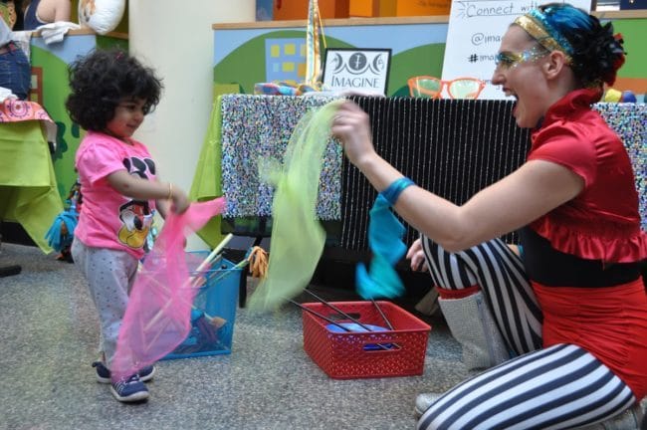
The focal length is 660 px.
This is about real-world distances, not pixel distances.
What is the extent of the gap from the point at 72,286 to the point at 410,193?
2295 mm

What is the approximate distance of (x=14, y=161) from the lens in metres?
3.22

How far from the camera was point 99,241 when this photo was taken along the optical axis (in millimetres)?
1783

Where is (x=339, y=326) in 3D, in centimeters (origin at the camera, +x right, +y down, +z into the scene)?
(5, 35, 206)

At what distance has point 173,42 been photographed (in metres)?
3.39

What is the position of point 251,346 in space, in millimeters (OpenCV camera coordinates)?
(-242, 442, 2217)

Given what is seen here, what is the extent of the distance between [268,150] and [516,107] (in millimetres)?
1228

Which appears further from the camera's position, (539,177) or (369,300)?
(369,300)

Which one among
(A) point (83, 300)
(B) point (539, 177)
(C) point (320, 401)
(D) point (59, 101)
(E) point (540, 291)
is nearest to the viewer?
(B) point (539, 177)

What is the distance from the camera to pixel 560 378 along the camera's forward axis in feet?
3.72

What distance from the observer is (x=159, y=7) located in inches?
132

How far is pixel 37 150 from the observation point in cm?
324

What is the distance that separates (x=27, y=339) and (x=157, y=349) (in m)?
0.77

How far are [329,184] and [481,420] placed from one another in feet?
4.42

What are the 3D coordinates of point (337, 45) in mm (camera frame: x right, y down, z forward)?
(68, -795, 3100)

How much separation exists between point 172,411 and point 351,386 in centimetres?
51

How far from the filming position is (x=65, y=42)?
3805mm

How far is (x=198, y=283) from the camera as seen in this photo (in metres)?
2.05

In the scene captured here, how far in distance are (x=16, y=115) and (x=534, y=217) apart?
110 inches

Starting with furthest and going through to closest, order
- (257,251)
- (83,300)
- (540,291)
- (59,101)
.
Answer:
(59,101)
(83,300)
(257,251)
(540,291)

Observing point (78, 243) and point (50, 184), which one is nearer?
point (78, 243)

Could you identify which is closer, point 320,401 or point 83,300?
point 320,401

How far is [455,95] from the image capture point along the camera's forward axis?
8.23ft
